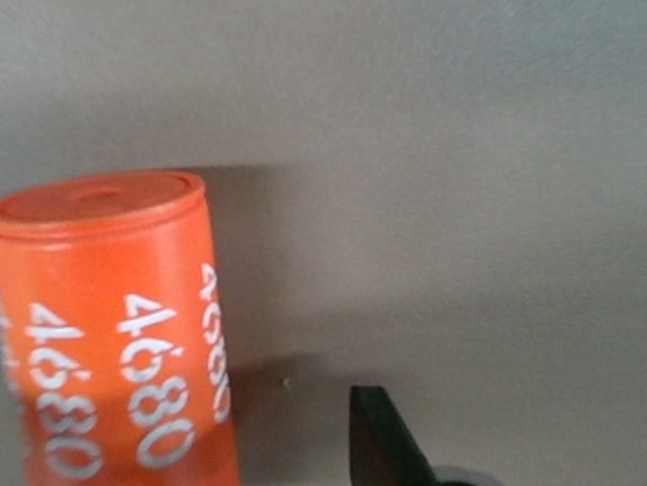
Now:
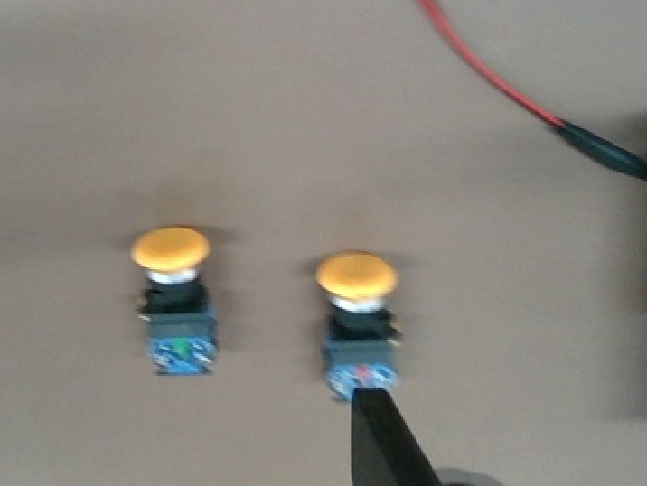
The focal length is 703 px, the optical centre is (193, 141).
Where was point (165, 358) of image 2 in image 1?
out of view
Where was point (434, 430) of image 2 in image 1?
out of view
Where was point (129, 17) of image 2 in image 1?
out of view
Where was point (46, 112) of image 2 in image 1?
out of view
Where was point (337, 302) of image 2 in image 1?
out of view
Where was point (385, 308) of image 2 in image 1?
out of view
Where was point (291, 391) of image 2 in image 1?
out of view
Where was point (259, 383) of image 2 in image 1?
out of view
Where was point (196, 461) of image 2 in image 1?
out of view
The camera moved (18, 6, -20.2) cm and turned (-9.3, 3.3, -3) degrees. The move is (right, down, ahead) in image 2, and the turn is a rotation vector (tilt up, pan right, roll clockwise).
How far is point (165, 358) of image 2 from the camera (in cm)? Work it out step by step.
Match in image 1: out of view, so can't triangulate
Depth by eye ≈ 38.5 cm
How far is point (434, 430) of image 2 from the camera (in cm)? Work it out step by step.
Match in image 1: out of view, so can't triangulate
Depth by eye ≈ 41.8 cm
